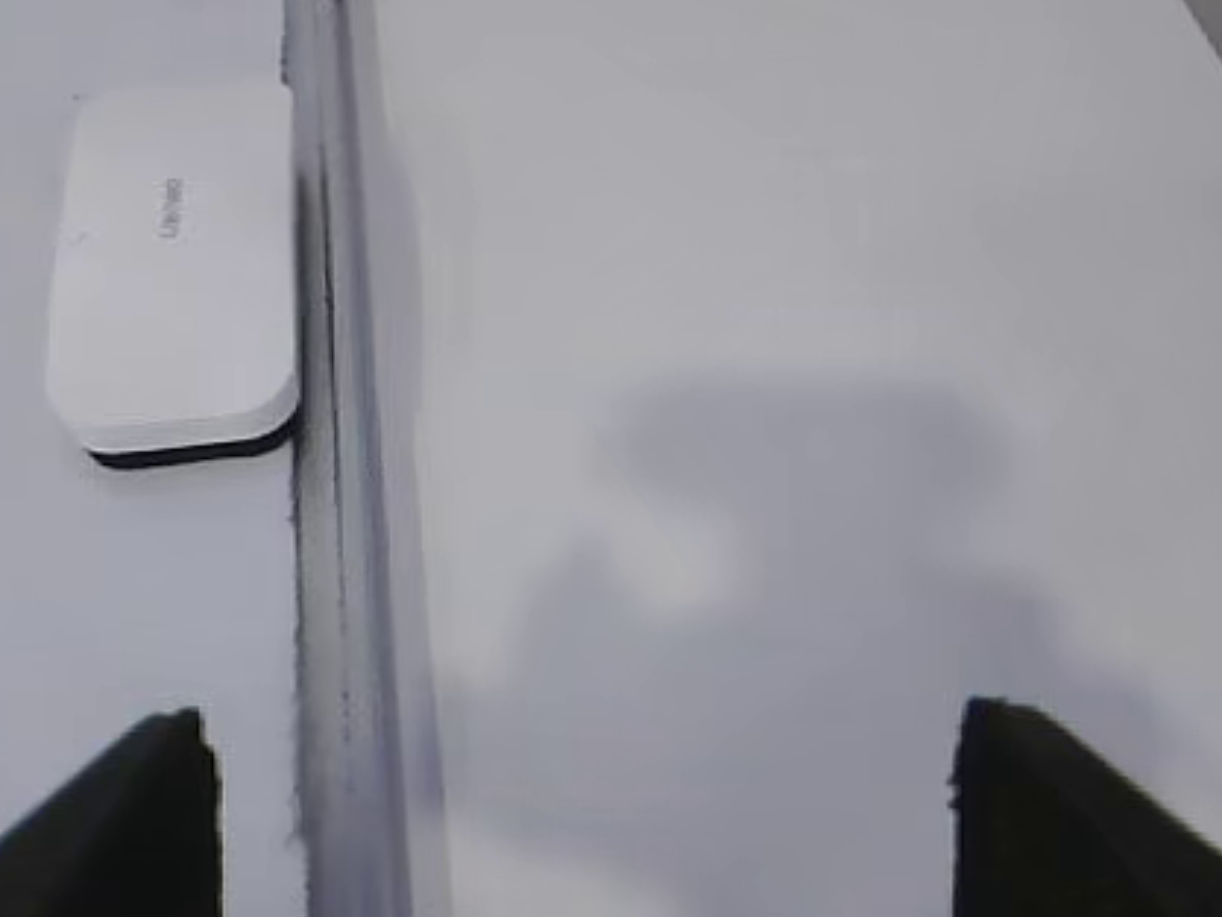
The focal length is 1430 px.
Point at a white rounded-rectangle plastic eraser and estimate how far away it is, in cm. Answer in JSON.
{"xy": [174, 250], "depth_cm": 37.8}
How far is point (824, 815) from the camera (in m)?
0.324
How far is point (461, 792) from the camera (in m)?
0.328
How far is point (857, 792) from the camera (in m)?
0.327
